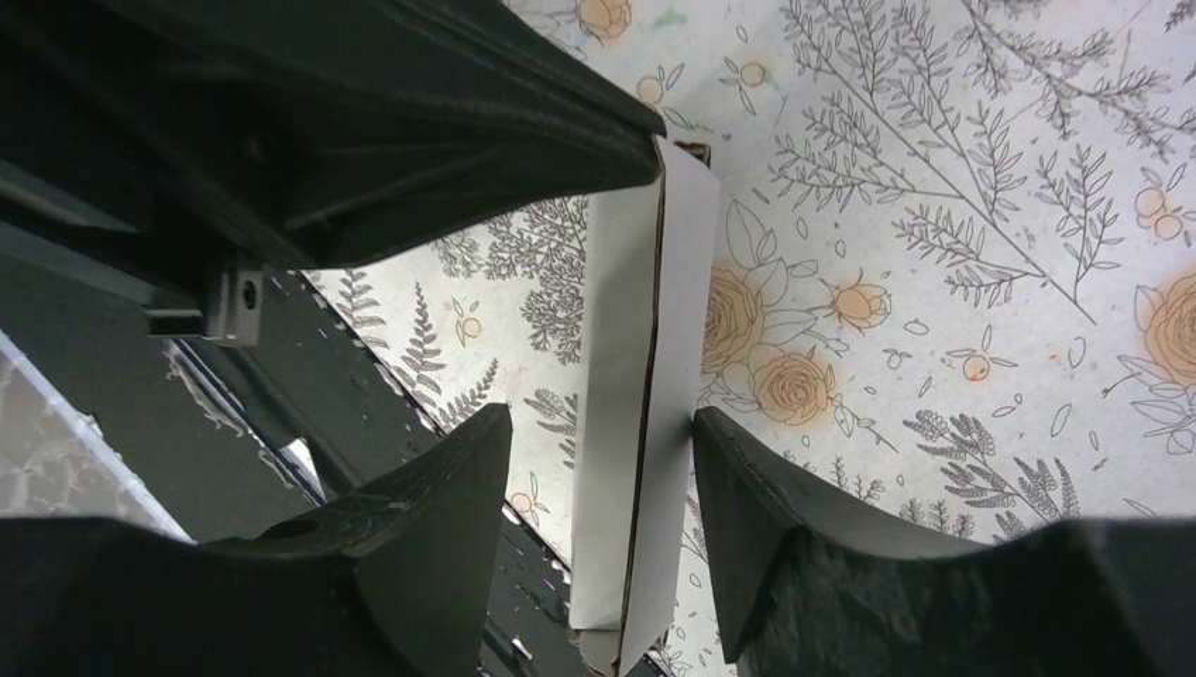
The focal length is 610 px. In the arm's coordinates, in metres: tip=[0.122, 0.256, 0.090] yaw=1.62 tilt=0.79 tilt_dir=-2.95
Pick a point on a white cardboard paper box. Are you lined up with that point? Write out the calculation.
White cardboard paper box: at (649, 236)
Going straight down, the gripper lands at: (600, 420)
Error right in the image ≈ 0.013 m
Error up in the image ≈ 0.043 m
Image right, in the arm's axes = (cos(yaw), sin(yaw)) = (cos(1.62), sin(1.62)) = (-0.049, 0.999)
Image up, in the arm's axes = (-sin(yaw), cos(yaw)) = (-0.999, -0.049)
Move = error right × image right + error up × image up = 0.013 × (-0.049, 0.999) + 0.043 × (-0.999, -0.049) = (-0.044, 0.011) m
New position = tip + move = (0.122, 0.256) + (-0.044, 0.011) = (0.078, 0.267) m
Length of the move = √((-0.044)² + 0.011²) = 0.045 m
Lined up (within 0.02 m)? 0.045 ≥ 0.02, so no
